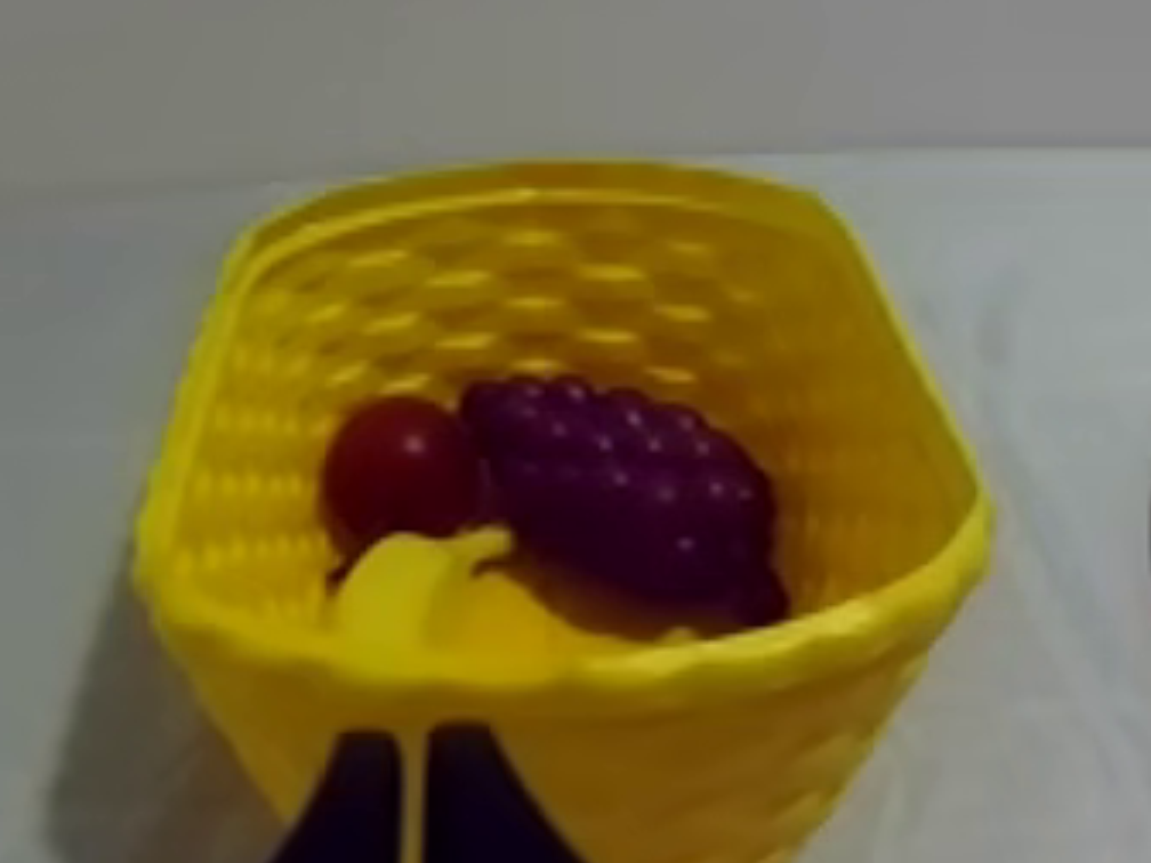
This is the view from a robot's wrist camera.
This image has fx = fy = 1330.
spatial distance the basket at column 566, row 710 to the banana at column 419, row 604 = 14 cm.
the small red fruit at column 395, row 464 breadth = 5 cm.
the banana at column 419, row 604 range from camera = 37 cm.
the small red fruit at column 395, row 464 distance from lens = 41 cm.
